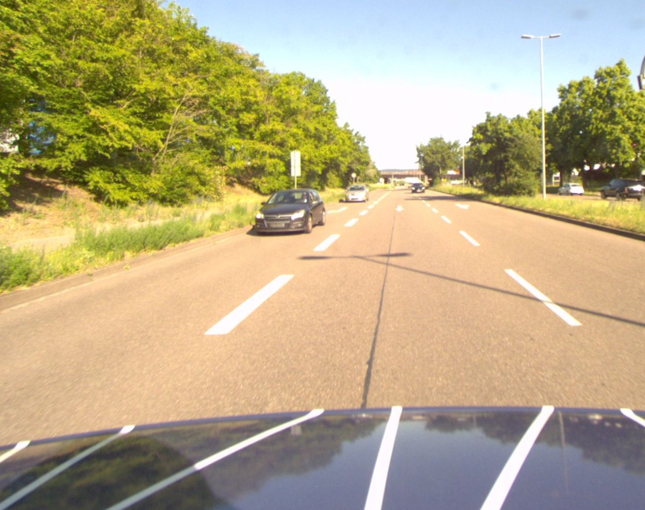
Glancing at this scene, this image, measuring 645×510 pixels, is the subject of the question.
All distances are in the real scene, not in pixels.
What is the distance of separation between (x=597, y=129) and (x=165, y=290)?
55.8 meters

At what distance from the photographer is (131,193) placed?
814 inches

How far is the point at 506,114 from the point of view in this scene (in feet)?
105

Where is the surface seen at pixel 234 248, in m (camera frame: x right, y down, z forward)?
(-2.25, -0.24, 12.93)

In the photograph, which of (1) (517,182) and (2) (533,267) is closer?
(2) (533,267)

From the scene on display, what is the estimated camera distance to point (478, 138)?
99.2 ft

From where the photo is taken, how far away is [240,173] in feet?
119

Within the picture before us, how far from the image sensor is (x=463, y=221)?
16786mm

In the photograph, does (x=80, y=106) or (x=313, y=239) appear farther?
(x=80, y=106)

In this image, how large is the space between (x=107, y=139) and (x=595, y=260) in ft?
57.2

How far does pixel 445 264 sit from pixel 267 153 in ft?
98.4

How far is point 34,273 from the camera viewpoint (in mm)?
7926

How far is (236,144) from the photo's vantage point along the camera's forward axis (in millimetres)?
34404

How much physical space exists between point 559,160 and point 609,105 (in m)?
18.2

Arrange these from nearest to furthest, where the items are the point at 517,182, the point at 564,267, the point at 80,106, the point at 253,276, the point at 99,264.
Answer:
the point at 564,267 < the point at 253,276 < the point at 99,264 < the point at 80,106 < the point at 517,182

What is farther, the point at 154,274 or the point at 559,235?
the point at 559,235

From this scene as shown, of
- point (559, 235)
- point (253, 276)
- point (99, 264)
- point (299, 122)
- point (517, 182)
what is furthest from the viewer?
point (299, 122)

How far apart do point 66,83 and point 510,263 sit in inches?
715

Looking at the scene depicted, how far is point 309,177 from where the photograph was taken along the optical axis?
2086 inches

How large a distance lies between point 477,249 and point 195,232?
7.70 metres

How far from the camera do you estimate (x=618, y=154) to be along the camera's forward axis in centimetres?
4514

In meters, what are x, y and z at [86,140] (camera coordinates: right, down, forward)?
(-8.29, -4.23, 17.37)

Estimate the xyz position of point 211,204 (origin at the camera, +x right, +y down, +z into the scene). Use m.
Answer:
(-5.75, -2.85, 25.50)
